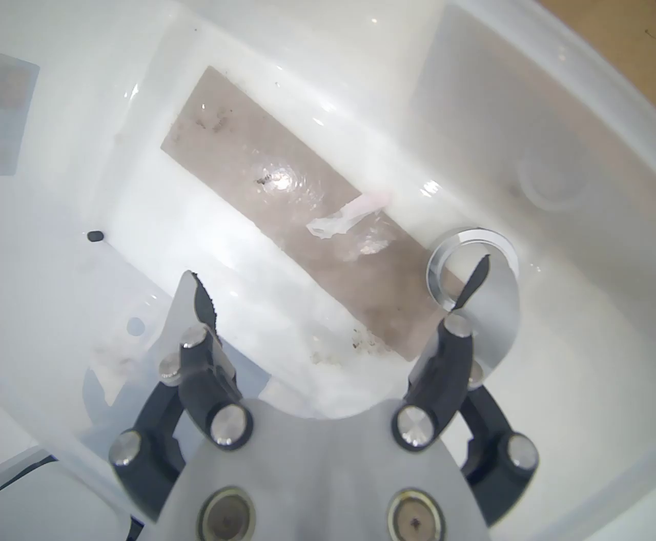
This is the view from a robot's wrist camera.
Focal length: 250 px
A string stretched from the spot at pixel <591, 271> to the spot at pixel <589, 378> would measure 3.0 inches.
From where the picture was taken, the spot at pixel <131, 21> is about 5.3 inches away.
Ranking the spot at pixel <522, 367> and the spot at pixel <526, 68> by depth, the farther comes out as the spot at pixel <522, 367>.
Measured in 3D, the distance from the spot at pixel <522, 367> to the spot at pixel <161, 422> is 7.8 inches.
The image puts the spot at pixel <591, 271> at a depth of 5.4 inches.
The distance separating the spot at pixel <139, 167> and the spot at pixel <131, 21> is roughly 3.6 inches.
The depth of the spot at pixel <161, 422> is 2.8 inches.
